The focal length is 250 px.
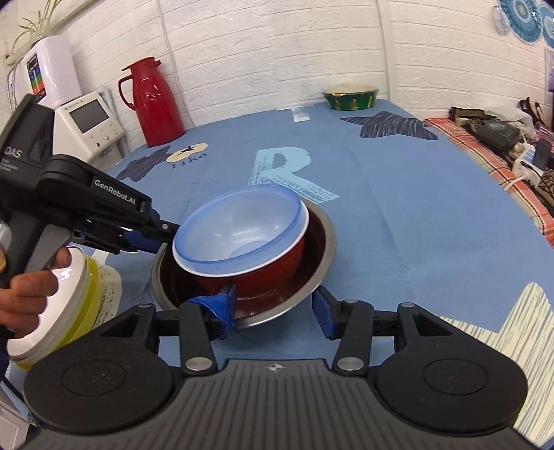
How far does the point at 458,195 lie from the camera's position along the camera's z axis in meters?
0.253

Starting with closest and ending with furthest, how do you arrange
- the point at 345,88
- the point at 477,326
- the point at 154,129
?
1. the point at 477,326
2. the point at 345,88
3. the point at 154,129

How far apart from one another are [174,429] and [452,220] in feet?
0.919

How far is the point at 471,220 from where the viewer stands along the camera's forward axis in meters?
0.217

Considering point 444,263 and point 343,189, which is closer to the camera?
point 444,263

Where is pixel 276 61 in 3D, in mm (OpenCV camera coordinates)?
(-3, -499, 668)

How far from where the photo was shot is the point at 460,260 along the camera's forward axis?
18.4 cm

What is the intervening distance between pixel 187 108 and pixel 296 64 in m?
0.385

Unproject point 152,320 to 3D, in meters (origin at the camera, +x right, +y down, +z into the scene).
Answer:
(-0.043, 0.032, 0.077)

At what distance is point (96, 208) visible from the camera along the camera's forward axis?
0.142m

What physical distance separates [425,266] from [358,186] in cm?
14.3

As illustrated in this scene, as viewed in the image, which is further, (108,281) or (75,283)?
(108,281)

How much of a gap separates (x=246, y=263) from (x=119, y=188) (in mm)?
99

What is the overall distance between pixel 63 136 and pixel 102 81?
0.274 m

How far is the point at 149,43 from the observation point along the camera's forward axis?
2.031ft

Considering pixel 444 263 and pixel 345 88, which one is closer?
pixel 444 263

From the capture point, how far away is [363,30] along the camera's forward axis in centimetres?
58.0

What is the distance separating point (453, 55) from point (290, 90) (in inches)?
23.07

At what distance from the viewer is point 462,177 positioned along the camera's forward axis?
27.8 centimetres

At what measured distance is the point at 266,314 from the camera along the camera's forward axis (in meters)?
0.126

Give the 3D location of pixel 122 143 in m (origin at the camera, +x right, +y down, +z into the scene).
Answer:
(-0.601, -0.320, 0.840)

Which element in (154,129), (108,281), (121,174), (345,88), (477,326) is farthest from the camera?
(154,129)

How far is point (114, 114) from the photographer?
29.91 inches
